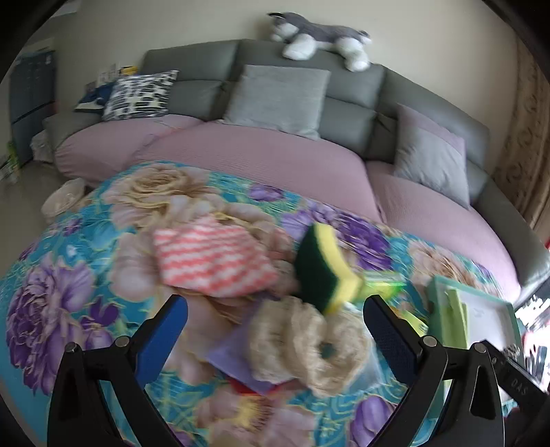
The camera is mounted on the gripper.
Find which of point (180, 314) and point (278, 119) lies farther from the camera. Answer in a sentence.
Comparing point (278, 119) and point (180, 314), the more distant object is point (278, 119).
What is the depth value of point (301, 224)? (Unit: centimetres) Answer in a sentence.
The z-distance from the camera to point (301, 224) is 35 centimeters.
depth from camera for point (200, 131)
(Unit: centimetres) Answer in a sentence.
The distance between the lens and point (200, 131) is 65 centimeters.
